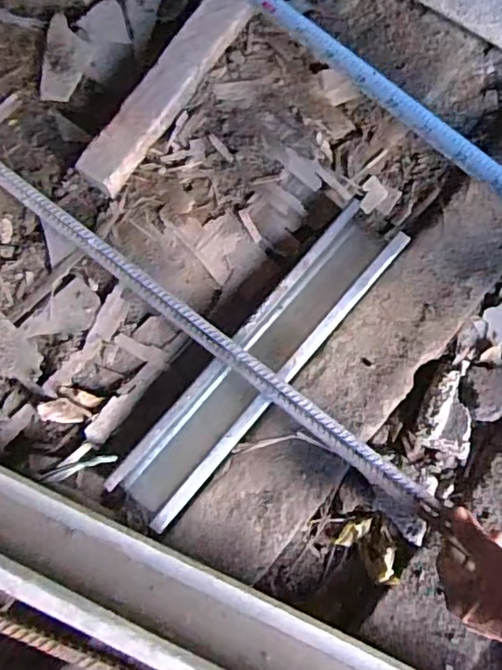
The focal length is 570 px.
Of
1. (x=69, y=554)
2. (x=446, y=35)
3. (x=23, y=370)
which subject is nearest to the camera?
(x=69, y=554)

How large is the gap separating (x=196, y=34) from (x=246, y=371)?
38.1 centimetres

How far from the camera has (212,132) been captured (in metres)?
0.649

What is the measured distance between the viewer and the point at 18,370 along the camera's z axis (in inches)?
23.81

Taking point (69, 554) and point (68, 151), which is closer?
point (69, 554)

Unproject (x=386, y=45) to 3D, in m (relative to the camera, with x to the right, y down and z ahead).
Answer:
(0.161, -0.344, 0.669)

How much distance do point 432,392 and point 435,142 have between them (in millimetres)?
347

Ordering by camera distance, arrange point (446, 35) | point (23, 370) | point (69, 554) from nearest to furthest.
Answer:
point (69, 554) → point (23, 370) → point (446, 35)

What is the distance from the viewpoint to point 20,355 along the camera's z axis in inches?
24.01

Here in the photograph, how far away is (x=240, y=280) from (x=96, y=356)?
0.174 m

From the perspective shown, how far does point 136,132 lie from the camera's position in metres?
0.614

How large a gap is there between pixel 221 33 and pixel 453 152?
42.4cm

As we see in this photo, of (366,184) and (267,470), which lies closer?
(267,470)

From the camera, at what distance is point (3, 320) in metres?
0.616

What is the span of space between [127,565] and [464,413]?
37.9 cm

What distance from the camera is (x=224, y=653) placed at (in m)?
0.514

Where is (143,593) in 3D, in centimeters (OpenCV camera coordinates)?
(-10.0, 24.1, 53.4)

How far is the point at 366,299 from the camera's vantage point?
614 mm

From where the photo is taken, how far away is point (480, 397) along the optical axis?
2.014ft

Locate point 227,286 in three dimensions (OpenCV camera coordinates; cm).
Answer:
(-2.5, -5.3, 62.2)

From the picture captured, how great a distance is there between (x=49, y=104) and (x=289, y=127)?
0.903 ft

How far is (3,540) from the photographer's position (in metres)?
0.552
